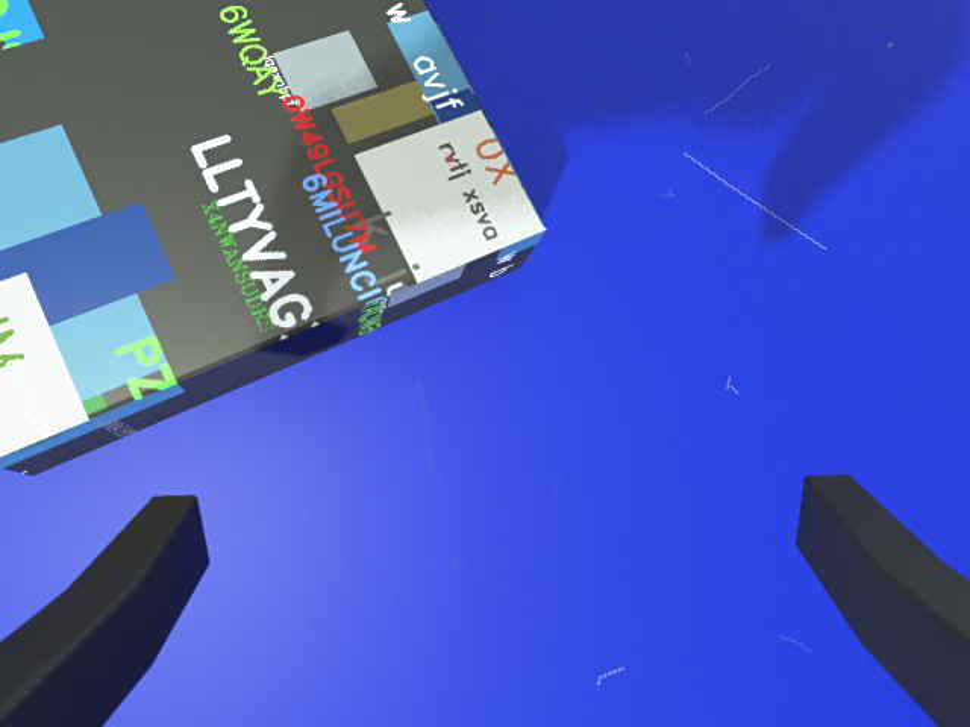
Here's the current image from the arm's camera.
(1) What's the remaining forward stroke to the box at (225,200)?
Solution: 5.1 cm
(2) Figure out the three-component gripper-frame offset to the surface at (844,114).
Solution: 9.8 cm right / 5.3 cm up / 12.4 cm forward
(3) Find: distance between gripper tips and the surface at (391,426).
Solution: 5.9 cm
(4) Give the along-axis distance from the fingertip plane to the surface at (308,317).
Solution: 4.1 cm
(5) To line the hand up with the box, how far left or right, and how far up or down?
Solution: 5.3 cm left / 4.0 cm up
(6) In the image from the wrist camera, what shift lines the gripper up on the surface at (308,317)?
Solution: 3.6 cm left / 2.0 cm up
